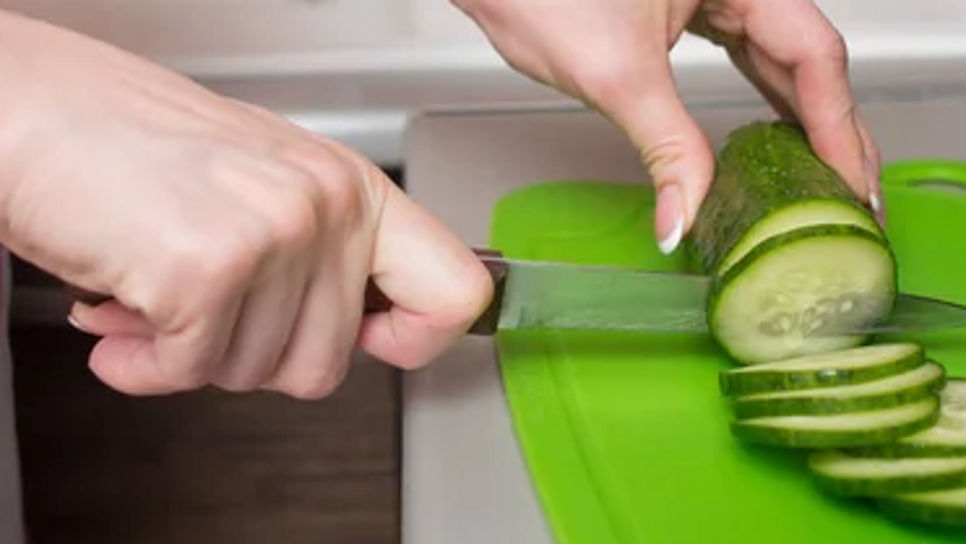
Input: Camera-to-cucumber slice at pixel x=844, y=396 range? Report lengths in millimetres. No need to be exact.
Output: 608 mm, roughly.
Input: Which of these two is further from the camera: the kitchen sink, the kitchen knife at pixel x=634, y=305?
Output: The kitchen sink, it's more distant.
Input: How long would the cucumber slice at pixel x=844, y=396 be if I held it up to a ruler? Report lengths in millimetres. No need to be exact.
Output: It comes to about 51 mm.
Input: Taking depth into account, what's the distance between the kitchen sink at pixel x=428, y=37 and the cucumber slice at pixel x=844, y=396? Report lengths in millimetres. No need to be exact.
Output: Just about 509 mm.
